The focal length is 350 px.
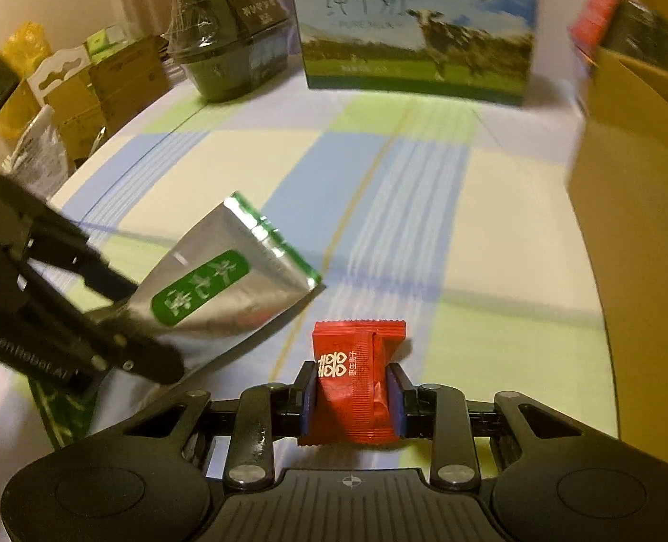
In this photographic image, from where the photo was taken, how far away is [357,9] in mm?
322

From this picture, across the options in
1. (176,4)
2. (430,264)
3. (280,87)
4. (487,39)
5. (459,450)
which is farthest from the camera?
(280,87)

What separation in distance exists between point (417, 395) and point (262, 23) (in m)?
0.494

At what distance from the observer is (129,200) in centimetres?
32.1

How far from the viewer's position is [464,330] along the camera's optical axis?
0.611 ft

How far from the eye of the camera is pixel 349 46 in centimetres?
36.4

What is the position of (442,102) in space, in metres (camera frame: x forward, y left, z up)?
(0.369, -0.124, 0.198)

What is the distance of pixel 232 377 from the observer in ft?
0.611

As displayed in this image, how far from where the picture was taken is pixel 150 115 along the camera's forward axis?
473 mm

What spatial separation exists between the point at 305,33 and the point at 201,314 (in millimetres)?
366

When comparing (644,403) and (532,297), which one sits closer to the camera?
(644,403)

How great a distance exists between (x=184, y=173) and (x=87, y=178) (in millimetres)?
180

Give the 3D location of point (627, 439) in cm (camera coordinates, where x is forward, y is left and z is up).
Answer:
(11.7, -14.5, -8.3)

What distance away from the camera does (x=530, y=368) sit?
165 millimetres

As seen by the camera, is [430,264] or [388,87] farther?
[388,87]

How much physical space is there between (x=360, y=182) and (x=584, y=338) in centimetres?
20.1

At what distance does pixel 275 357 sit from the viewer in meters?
0.191

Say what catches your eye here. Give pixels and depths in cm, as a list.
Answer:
- milk carton (419, 28): 31.9 cm
- red candy packet (358, 380): 13.1 cm
- open cardboard box (648, 252): 12.6 cm
- pouch (219, 285): 18.4 cm
